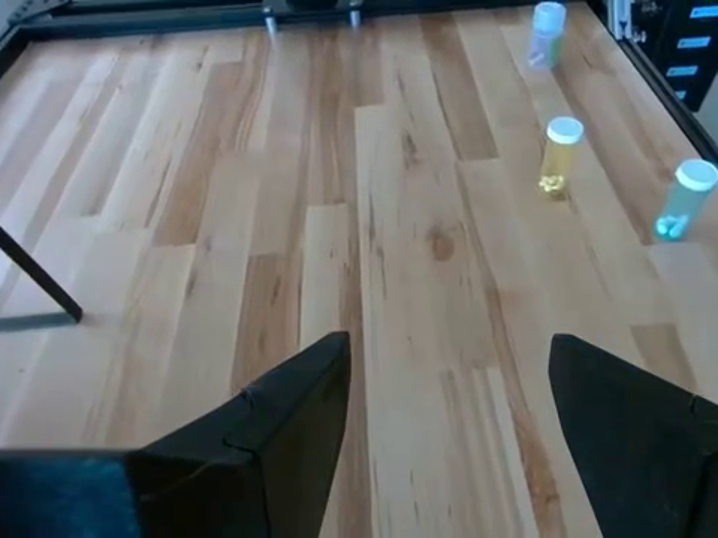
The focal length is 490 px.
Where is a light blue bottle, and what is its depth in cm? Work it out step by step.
Location: (688, 201)
Edge pixels: (658, 236), (705, 162)
Size in pixels = sqrt((705 - 658)**2 + (236 - 162)**2) = 88 px
Actual size ~ 6.6 cm
Depth = focal length * actual size / size in pixels = 490 * 6.6 / 88 = 36.8 cm
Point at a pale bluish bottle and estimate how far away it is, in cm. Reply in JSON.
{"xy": [546, 35], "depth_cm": 51.0}
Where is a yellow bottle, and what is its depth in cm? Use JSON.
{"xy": [560, 157], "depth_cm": 39.0}
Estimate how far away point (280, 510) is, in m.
0.063
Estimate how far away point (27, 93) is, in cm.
54.1
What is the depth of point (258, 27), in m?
0.626
